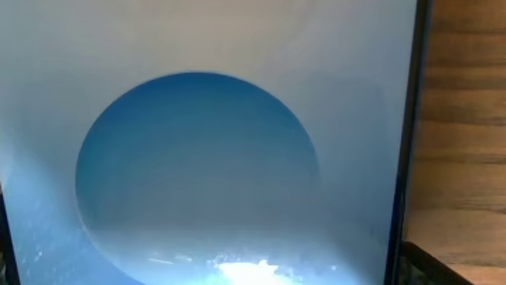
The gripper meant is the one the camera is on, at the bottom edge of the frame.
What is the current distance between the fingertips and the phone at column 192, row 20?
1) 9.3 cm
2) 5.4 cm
2
